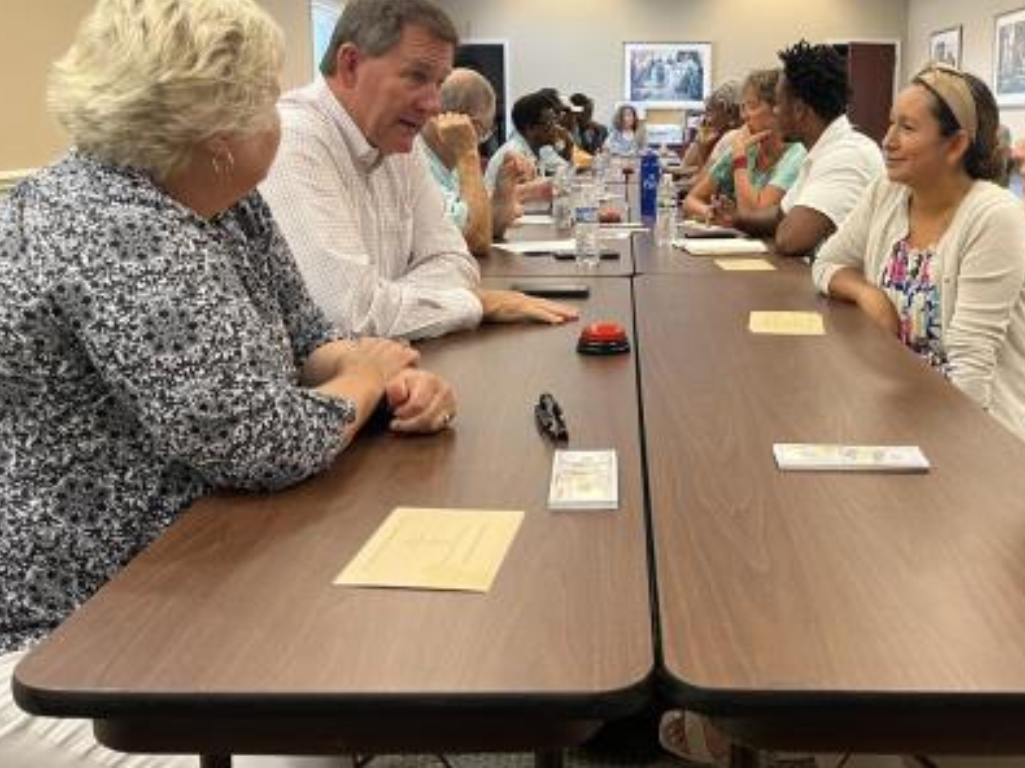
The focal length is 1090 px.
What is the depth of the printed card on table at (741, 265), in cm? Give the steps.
Opposite edges: (716, 264), (774, 264)
True span ≈ 15.8 cm
Span in the image = 774 − 716 = 58 px
Depth = focal length × true span ÷ span in the image = 1090 × 15.8 ÷ 58 = 296.9 cm
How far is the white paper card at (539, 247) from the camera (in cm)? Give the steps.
Opposite edges: (495, 248), (575, 245)
True span ≈ 24.6 cm
Span in the image = √((575 − 495)² + (248 − 245)²) = 80 px
Depth = focal length × true span ÷ span in the image = 1090 × 24.6 ÷ 80 = 335.2 cm
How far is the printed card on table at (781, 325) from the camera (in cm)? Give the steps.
Opposite edges: (748, 322), (824, 323)
True span ≈ 14.9 cm
Span in the image = √((824 − 748)² + (323 − 322)²) = 76 px
Depth = focal length × true span ÷ span in the image = 1090 × 14.9 ÷ 76 = 213.7 cm
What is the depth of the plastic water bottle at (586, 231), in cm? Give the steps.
Opposite edges: (585, 183), (586, 268)
True span ≈ 23.1 cm
Span in the image = √((586 − 585)² + (268 − 183)²) = 85 px
Depth = focal length × true span ÷ span in the image = 1090 × 23.1 ÷ 85 = 296.2 cm
